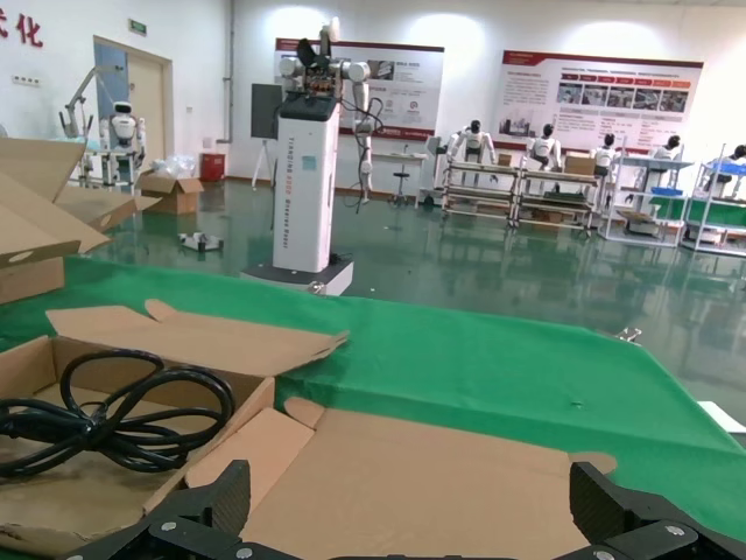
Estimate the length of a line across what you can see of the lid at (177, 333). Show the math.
Actual size ≈ 33.3 cm
Edges: (48, 311), (320, 358)
Size in pixels = √((320 - 48)² + (358 - 311)²) = 276 px
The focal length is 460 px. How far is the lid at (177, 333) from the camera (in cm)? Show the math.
Distance from the camera = focal length × actual size / size in pixels = 460 × 33.3 / 276 = 55.5 cm
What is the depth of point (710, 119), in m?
5.70
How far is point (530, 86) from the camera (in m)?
6.08
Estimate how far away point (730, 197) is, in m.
5.06
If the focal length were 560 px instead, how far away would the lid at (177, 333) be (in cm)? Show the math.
Distance from the camera = focal length × actual size / size in pixels = 560 × 33.3 / 276 = 67.6 cm
